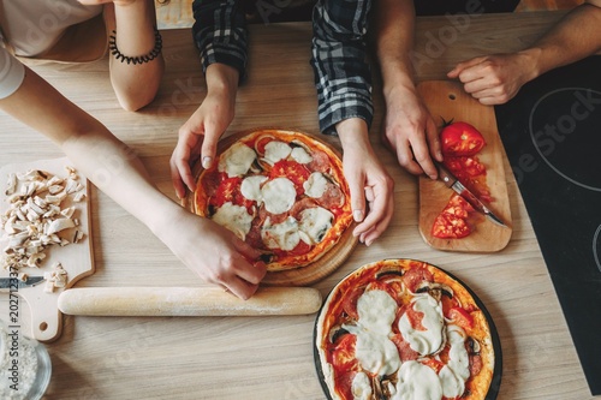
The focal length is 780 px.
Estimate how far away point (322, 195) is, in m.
1.187
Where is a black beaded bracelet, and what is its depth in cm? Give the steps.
Location: (140, 57)
Endpoints: (111, 52), (161, 48)
Size in pixels = √((161 − 111)² + (52 − 48)²) = 50 px
Actual size ≈ 7.7 cm
Distance = focal length × actual size / size in pixels = 780 × 7.7 / 50 = 120.1 cm
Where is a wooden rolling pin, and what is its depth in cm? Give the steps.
Location: (188, 302)
Endpoints: (58, 302), (320, 302)
Size in pixels = 320 − 58 = 262 px
Actual size ≈ 36.4 cm
Distance = focal length × actual size / size in pixels = 780 × 36.4 / 262 = 108.4 cm
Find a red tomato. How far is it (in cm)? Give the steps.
Location: (460, 139)
Endpoints: (440, 138), (485, 142)
Size in pixels = √((485 − 440)² + (142 − 138)²) = 45 px
Actual size ≈ 7.0 cm
Distance = focal length × actual size / size in pixels = 780 × 7.0 / 45 = 121.3 cm
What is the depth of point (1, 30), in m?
1.198
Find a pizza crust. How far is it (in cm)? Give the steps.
Location: (283, 190)
Endpoints: (220, 144), (343, 236)
Size in pixels = √((343 − 220)² + (236 − 144)²) = 154 px
Actual size ≈ 23.4 cm
Distance = focal length × actual size / size in pixels = 780 × 23.4 / 154 = 118.5 cm
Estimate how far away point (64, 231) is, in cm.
113.7
